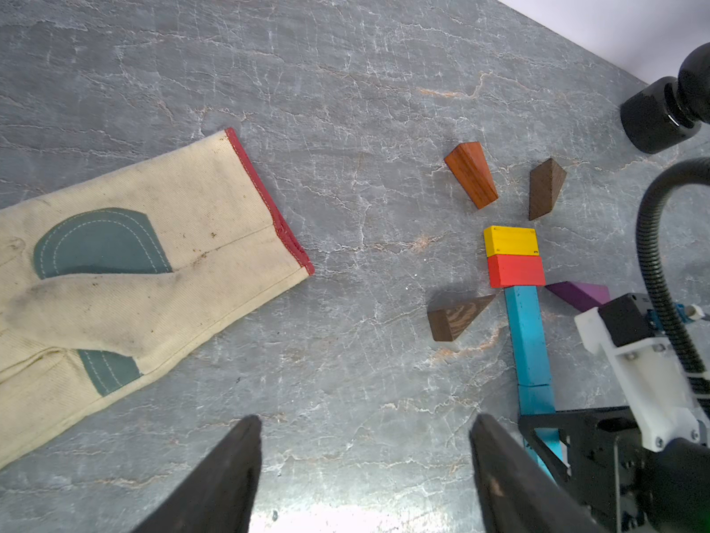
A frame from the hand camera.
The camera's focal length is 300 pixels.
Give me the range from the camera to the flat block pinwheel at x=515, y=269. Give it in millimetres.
302 mm
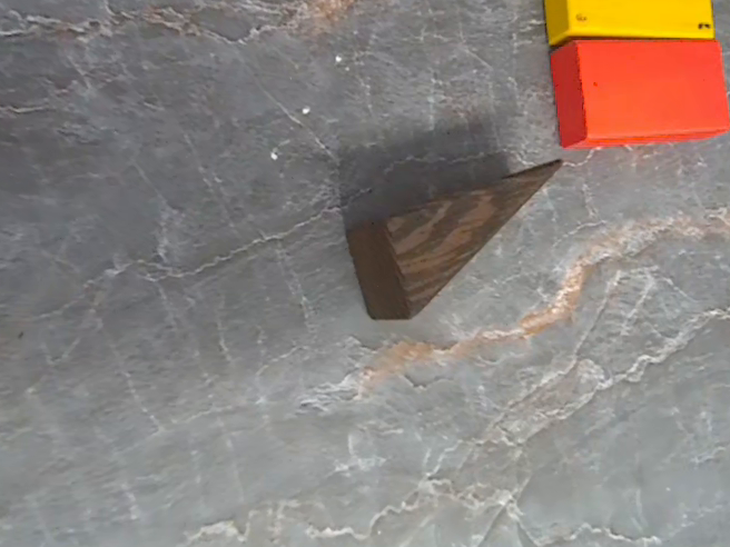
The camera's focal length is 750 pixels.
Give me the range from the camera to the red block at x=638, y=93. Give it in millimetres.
239 mm
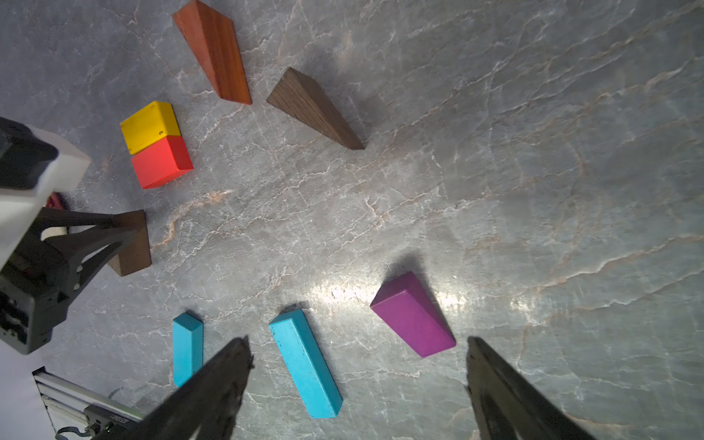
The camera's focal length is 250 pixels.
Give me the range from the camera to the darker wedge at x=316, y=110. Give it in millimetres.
148 mm
